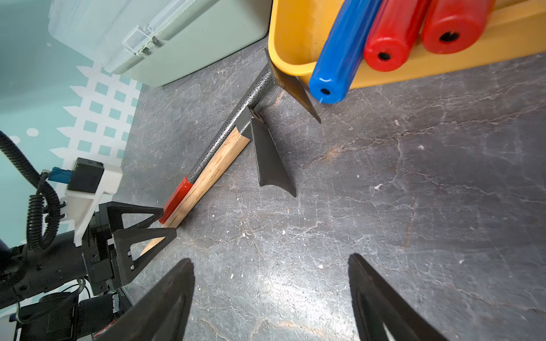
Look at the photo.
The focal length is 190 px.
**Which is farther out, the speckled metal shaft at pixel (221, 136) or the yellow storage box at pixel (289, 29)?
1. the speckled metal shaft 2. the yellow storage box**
1

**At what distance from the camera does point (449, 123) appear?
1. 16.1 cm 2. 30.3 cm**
1

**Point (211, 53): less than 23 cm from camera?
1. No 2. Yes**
1

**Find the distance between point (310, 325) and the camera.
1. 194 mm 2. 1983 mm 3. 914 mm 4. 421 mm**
1

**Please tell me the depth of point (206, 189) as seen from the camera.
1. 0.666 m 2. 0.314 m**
2

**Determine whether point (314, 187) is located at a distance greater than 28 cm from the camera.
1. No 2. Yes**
1

